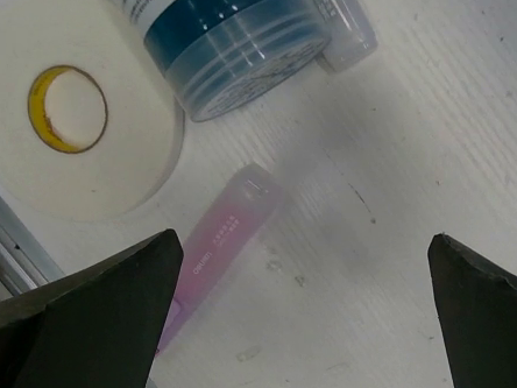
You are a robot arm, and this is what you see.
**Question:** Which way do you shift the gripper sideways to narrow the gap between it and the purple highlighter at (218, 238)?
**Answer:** Left.

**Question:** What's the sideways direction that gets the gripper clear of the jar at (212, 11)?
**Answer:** Right.

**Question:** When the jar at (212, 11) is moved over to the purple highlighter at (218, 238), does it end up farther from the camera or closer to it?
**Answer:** Farther.

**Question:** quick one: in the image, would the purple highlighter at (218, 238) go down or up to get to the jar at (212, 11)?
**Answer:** Up.

